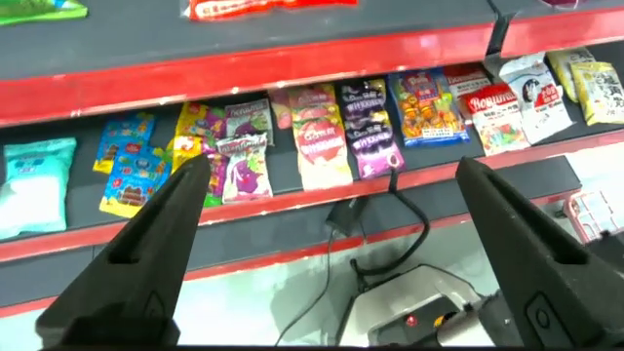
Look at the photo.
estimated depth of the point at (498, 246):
4 in.
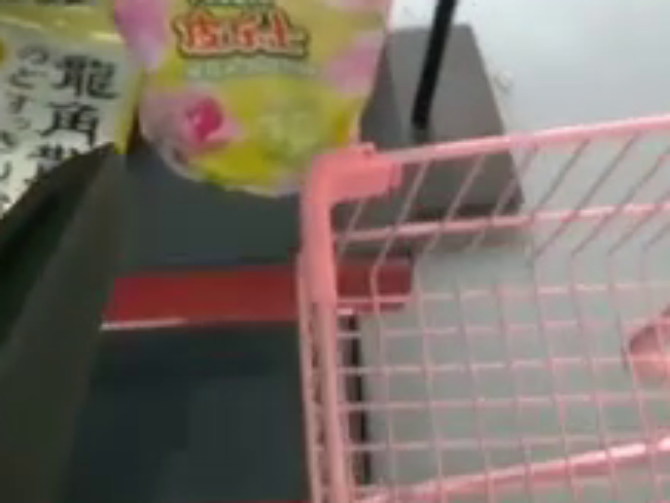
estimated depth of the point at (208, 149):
27 in.
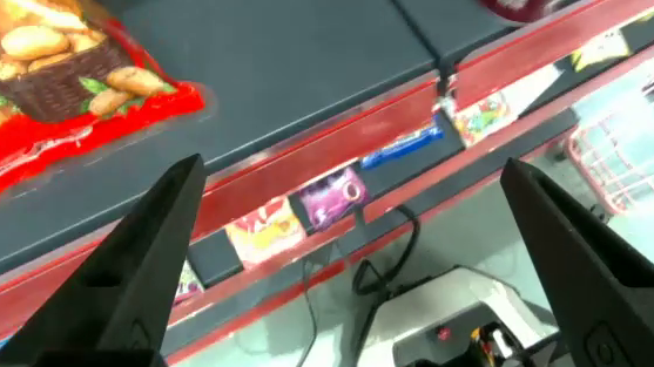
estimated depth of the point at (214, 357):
41 in.
